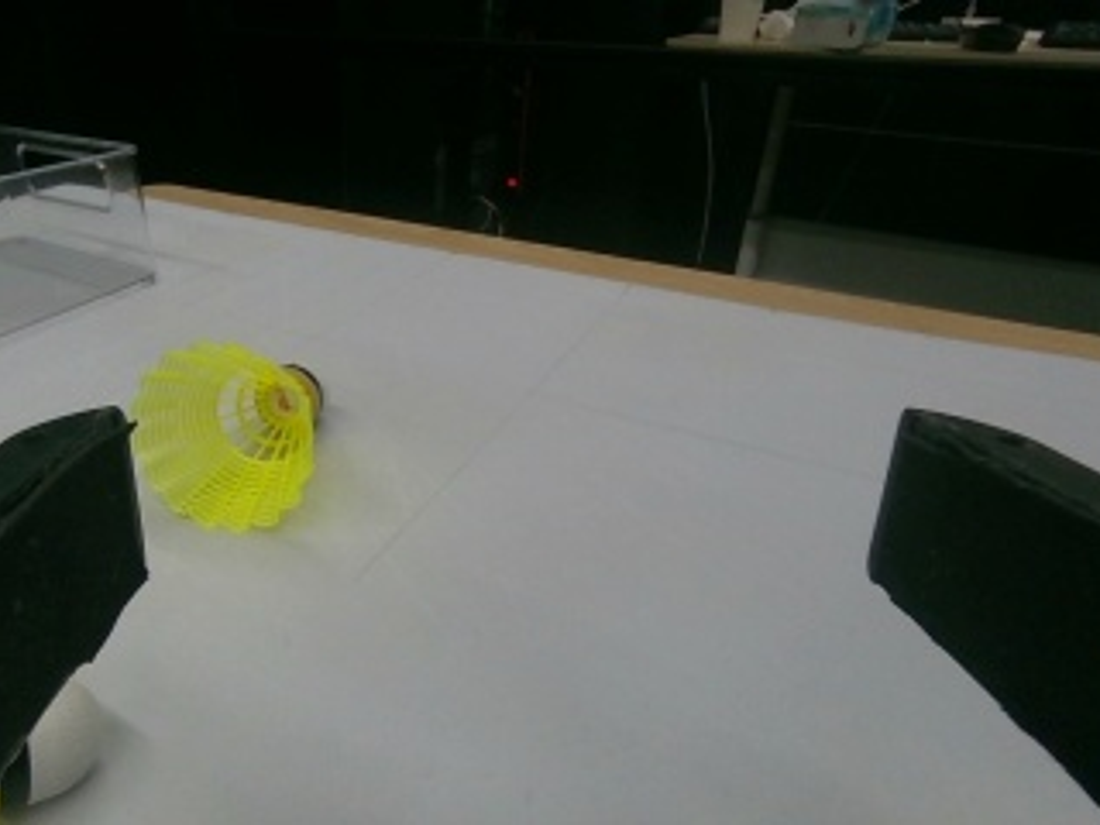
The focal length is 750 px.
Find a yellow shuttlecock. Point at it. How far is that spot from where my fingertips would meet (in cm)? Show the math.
Where the fingertips would meet: at (501, 456), depth ≈ 11.2 cm
Yellow shuttlecock: at (228, 403), depth ≈ 25.6 cm
Ahead = object depth - fingertip depth = 25.6 - 11.2 = 14.4 cm
Right of the fingertips ≈ -8.2 cm
Down from the fingertips ≈ -0.9 cm
Total distance = √(ahead² + right² + down²) = √(14.4² + (-8.2)² + (-0.9)²) = 16.6 cm
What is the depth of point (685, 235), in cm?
159.5
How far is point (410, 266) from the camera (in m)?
0.464
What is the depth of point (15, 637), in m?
0.063
